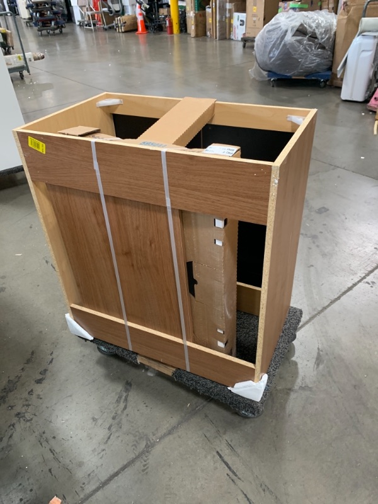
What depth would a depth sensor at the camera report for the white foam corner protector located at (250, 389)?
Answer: 6.0 feet
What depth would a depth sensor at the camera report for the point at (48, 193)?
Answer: 6.1 feet
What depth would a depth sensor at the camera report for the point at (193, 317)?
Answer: 6.3 feet
